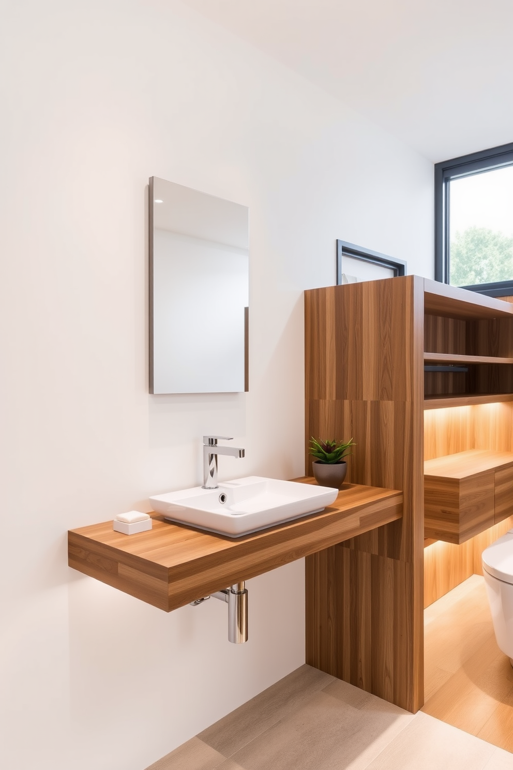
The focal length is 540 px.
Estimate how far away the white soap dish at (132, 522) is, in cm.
159.5
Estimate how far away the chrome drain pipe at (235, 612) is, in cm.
179.3
